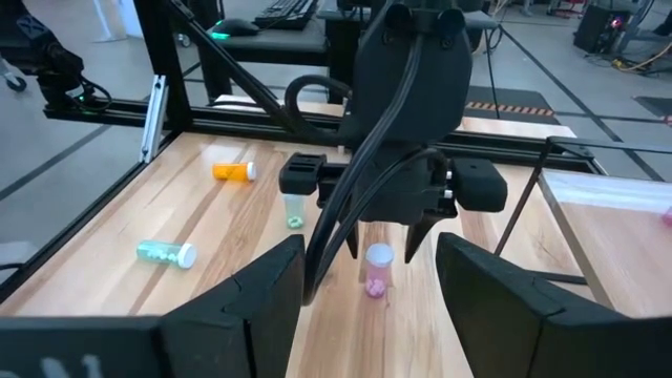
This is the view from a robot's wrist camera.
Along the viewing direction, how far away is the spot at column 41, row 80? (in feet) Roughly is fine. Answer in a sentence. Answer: The spot at column 41, row 80 lies at roughly 2 ft from the camera.
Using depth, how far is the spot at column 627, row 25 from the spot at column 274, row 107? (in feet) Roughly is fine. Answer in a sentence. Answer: The spot at column 627, row 25 and the spot at column 274, row 107 sit about 16 ft from each other.
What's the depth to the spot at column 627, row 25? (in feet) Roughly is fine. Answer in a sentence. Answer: The camera depth at the spot at column 627, row 25 is 12 ft.
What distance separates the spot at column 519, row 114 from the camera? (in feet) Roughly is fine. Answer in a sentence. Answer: In this image, the depth of the spot at column 519, row 114 is roughly 9 ft.
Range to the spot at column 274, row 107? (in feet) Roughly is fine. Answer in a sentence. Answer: From the viewpoint of this photo, the spot at column 274, row 107 is 2 ft away.
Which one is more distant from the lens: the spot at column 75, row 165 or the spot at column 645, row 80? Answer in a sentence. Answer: Looking at the spot at column 75, row 165 and the spot at column 645, row 80, the one further back is the spot at column 645, row 80.
